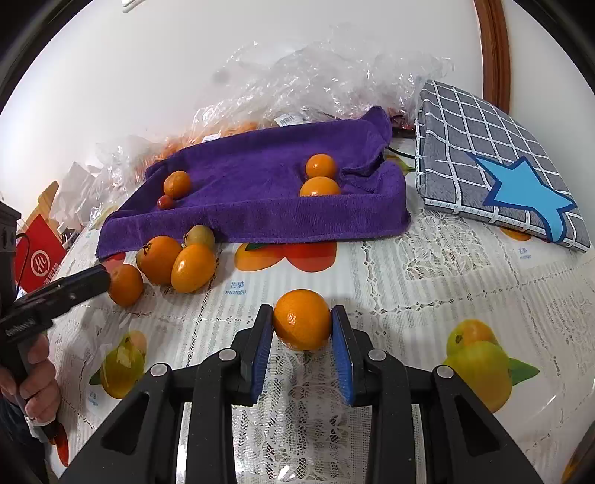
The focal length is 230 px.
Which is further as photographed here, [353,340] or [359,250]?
[359,250]

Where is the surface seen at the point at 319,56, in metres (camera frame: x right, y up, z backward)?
(0.029, 0.331, -0.280)

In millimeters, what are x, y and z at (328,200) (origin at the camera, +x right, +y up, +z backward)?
(19, 38, -159)

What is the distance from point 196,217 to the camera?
0.610ft

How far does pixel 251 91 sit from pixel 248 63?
6.7 cm

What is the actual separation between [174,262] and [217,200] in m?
0.113

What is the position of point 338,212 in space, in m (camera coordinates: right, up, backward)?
(0.026, 0.029, -0.161)

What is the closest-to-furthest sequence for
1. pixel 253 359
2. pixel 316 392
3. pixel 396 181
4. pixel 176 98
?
pixel 253 359 → pixel 316 392 → pixel 396 181 → pixel 176 98

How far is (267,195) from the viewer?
0.773 ft

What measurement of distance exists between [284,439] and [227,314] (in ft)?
0.301

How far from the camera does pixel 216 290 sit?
0.549ft

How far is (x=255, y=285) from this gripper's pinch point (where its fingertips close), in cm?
5.1

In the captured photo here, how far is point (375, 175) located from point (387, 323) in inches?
5.42

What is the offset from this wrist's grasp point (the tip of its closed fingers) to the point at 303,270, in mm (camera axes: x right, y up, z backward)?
(0, 24, -35)

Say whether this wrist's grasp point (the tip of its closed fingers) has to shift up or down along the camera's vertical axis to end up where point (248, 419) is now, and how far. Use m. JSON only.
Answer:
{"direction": "down", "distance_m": 0.053}

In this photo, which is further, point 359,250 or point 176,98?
point 176,98

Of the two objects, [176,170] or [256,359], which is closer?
[256,359]

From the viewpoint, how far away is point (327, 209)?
0.162 meters

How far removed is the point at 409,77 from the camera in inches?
8.79

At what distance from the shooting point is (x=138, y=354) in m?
0.132

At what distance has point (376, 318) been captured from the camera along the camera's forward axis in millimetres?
131

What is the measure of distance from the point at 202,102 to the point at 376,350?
20.67 inches

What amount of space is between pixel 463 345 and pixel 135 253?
32.4 cm

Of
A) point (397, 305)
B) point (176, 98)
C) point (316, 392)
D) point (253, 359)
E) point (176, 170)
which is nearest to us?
point (253, 359)

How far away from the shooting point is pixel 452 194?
0.163 metres

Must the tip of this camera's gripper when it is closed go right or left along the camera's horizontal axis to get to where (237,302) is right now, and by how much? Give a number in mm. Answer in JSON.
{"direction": "left", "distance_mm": 47}

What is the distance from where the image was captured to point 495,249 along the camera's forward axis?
0.141 metres
